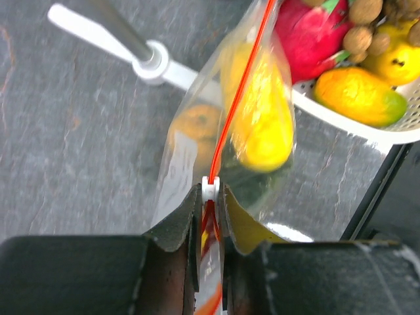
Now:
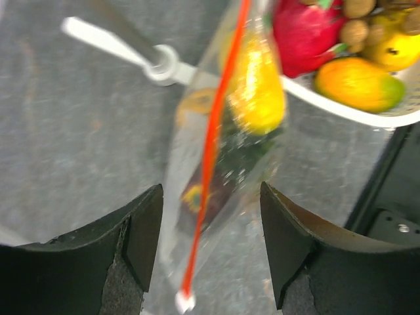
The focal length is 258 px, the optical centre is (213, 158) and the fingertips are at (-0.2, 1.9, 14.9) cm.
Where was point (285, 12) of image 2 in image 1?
[287, 14]
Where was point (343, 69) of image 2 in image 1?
[344, 79]
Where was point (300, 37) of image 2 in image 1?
[301, 42]
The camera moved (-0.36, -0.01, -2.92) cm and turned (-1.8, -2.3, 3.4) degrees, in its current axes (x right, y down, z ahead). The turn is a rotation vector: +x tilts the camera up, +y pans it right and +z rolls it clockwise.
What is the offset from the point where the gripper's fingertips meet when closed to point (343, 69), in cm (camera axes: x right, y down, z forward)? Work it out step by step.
Same point in image 1: (344, 79)
Lens distortion: small
Corrected for the turn = (344, 79) rotated by (1.8, 2.3, -3.4) degrees = (353, 60)
Parallax in x = 353 − 343 = 10 px
Pixels from centre = 353 − 213 = 140 px
Depth = (focal length × move right − pixels from centre × move ahead) ÷ parallax = (258 × (-0.36) − 140 × (-2.92)) ÷ 10 = (-92.88 − (-408.8)) ÷ 10 = 315.92 ÷ 10 = 31.6 cm
Right of the camera ≈ 16.1 cm
Down from the camera ≈ -11.1 cm
From the fingertips = (right, down, depth) − fingertips = (16.1, -11.1, 31.6) − (-0.2, 1.9, 14.9) = (16.3, -13.0, 16.7) cm
Between the fingers? no
